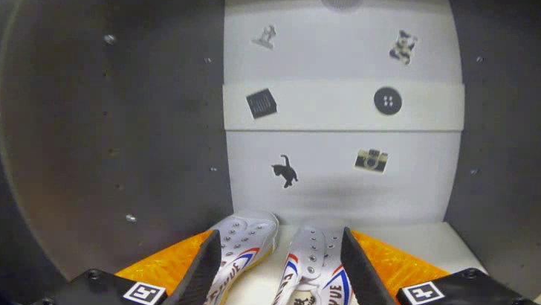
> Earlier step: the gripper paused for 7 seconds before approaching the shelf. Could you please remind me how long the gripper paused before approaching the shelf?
The gripper paused for 7 seconds.
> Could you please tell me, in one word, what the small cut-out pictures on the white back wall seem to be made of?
Paper
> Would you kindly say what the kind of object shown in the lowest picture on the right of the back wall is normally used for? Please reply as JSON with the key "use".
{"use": "taking photographs"}
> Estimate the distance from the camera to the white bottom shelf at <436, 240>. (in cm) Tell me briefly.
25.0 cm, roughly.
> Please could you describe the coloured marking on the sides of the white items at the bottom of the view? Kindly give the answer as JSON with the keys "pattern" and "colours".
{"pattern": "stripes", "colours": ["red", "blue"]}
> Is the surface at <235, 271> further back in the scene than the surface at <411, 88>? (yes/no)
no
